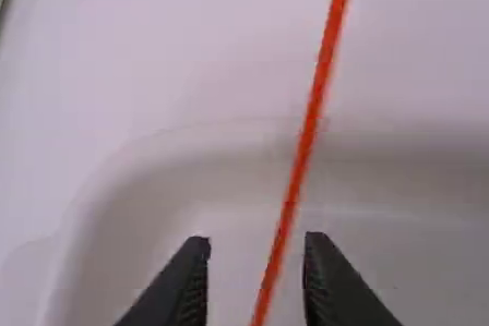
* **forward reach from fingertips to the shallow white dish at (470, 228):** 4cm.
* **the shallow white dish at (470, 228) lateral displacement from the fingertips:** Right 7cm.
